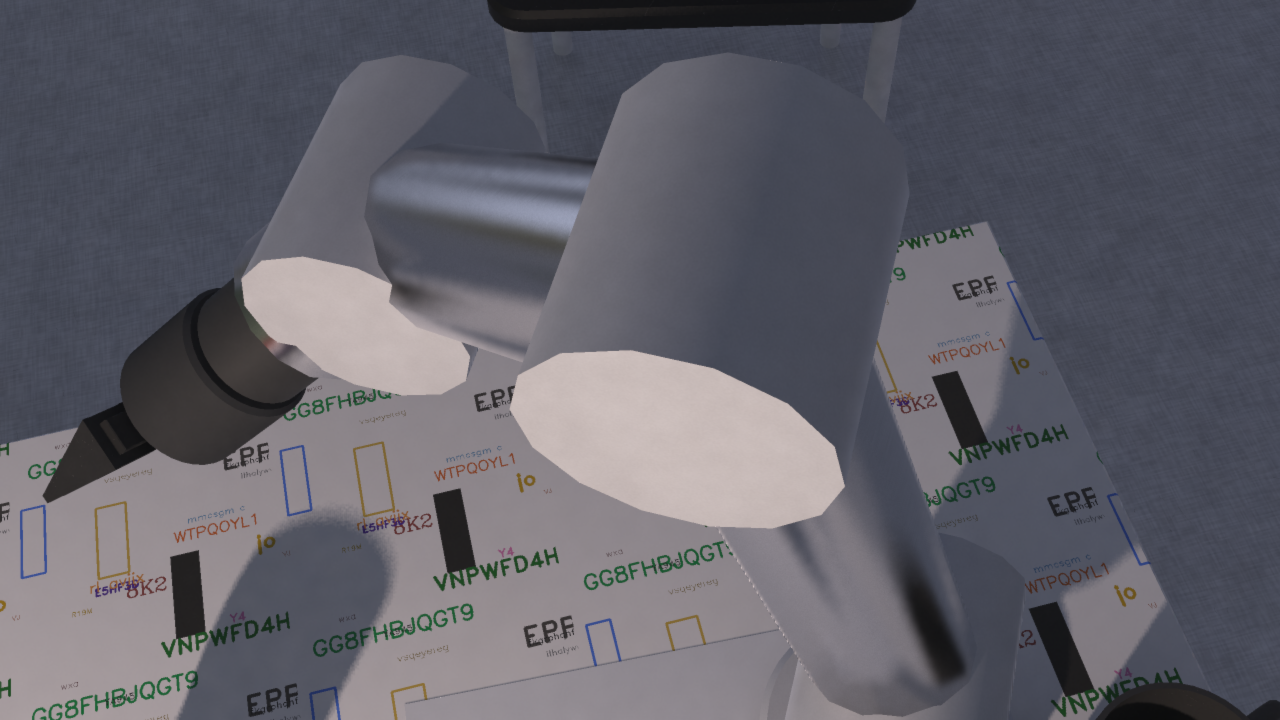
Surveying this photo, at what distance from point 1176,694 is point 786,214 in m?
0.416

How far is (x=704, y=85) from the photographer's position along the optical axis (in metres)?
0.415

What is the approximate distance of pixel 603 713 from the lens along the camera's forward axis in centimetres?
78.0

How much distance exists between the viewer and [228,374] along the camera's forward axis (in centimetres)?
63.7

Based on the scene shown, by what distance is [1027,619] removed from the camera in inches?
31.46

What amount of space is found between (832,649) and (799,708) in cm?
9.3

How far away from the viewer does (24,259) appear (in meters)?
1.831

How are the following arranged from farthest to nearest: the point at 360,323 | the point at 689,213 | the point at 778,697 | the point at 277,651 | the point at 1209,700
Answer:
the point at 277,651 > the point at 778,697 > the point at 1209,700 > the point at 360,323 > the point at 689,213

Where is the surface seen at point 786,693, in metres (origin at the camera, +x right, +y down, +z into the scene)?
(0.079, 0.179, 0.746)

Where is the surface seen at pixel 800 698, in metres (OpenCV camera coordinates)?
(0.074, 0.155, 0.637)

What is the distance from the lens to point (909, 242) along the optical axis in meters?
0.941

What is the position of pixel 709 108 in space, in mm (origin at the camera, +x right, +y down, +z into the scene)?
(20, -74, 408)

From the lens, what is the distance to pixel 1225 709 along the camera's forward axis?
66.9cm

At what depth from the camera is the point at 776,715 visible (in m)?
0.740

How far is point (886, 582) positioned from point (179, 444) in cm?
34.8

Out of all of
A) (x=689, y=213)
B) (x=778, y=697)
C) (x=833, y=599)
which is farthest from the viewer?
(x=778, y=697)

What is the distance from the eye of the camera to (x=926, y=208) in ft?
5.963

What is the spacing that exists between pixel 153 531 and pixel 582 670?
0.918 feet

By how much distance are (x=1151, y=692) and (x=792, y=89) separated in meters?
0.413

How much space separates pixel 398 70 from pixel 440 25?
1.493m

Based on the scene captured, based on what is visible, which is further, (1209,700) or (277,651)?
(277,651)

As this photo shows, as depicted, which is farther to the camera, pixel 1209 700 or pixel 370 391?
pixel 370 391
